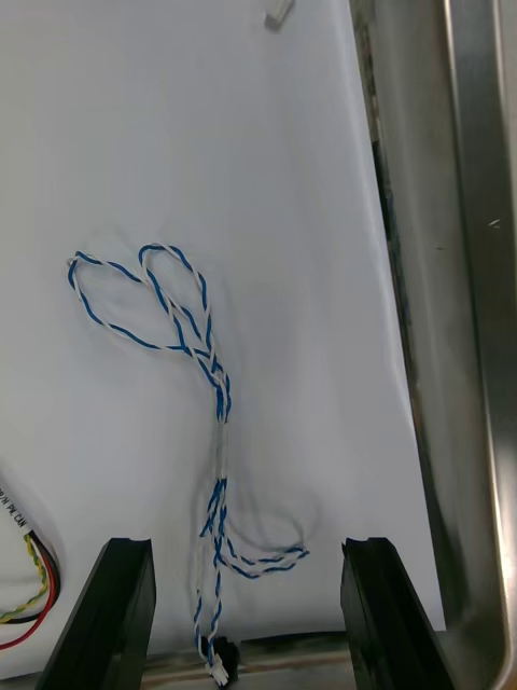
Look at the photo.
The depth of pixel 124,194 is 0.127 m.
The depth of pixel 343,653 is 0.165 m.
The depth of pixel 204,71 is 0.117 m.
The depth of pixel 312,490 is 0.153 m.
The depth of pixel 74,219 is 0.129 m.
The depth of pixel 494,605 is 0.136 m.
